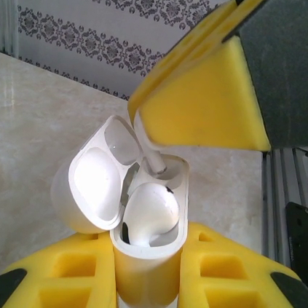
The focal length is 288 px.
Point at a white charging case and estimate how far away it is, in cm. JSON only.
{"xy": [96, 180], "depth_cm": 8.4}
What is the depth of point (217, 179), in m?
0.497
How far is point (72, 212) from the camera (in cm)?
6.9
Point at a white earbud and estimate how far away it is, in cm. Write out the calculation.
Location: (151, 210)
Opposite edges: (145, 246), (157, 184)
Span in the image = √((157 - 145)² + (246 - 184)²) = 63 px
Real span ≈ 1.7 cm
Depth = focal length × real span / span in the image = 288 × 1.7 / 63 = 7.8 cm
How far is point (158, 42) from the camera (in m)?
0.651
